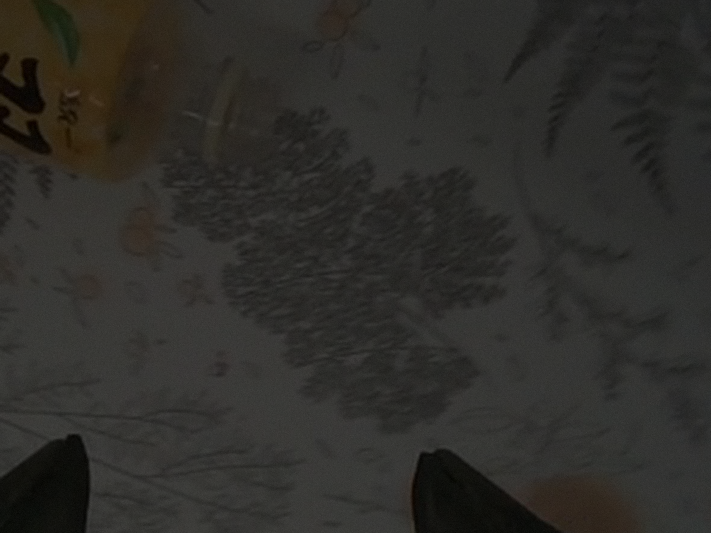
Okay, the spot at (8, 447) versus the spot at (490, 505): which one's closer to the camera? The spot at (490, 505)
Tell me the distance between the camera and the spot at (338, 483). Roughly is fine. About 32 cm
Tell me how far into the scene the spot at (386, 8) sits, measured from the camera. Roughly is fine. About 32 cm
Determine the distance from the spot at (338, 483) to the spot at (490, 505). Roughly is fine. About 21 cm
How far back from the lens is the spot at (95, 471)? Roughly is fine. About 33 cm
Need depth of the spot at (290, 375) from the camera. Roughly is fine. About 32 cm
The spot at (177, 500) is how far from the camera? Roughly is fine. About 33 cm
